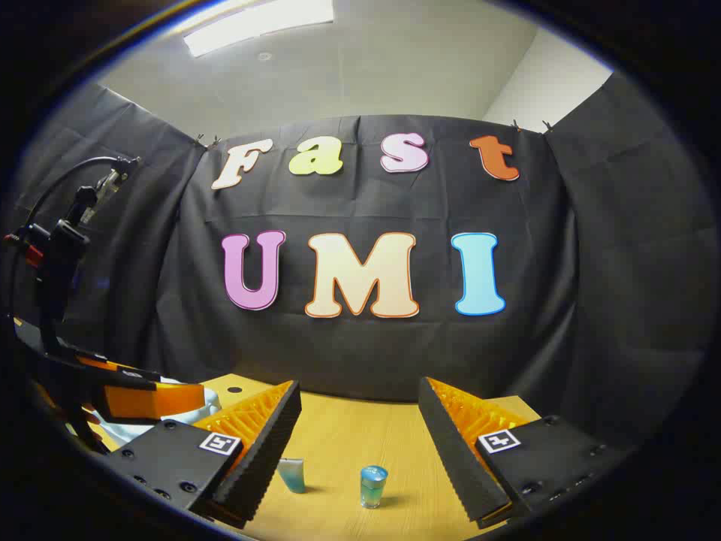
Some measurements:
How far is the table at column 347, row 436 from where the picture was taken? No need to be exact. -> ~47cm
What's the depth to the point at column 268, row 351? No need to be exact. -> ~73cm
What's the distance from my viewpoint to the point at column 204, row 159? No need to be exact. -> ~92cm
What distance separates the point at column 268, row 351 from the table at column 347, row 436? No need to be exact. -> ~42cm
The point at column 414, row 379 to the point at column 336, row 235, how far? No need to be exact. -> ~58cm
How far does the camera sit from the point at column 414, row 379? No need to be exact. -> ~66cm
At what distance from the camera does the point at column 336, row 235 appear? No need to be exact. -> ~78cm
